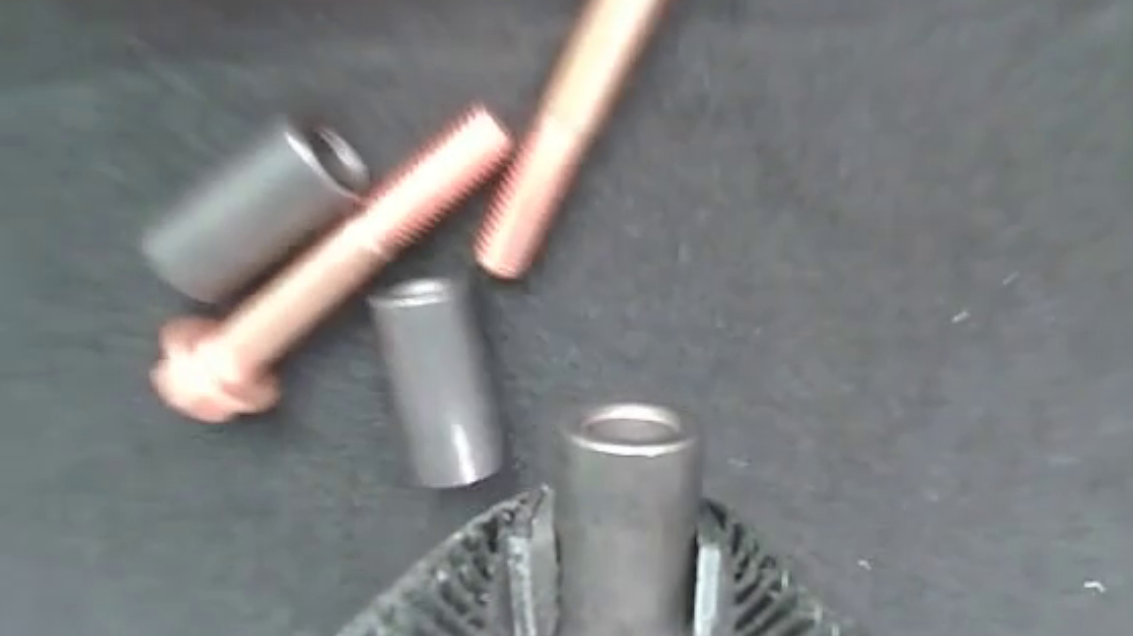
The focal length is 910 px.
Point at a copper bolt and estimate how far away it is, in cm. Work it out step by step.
Location: (210, 372)
Endpoints: (167, 401), (498, 167)
Apparent span = √((498 − 167)² + (401 − 167)²) = 405 px
Actual span ≈ 7.2 cm
Distance from the camera = focal length × actual span ÷ apparent span = 910 × 7.2 ÷ 405 = 16.2 cm
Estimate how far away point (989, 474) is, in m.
0.172
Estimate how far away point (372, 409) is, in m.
0.177
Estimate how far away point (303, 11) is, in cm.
15.3
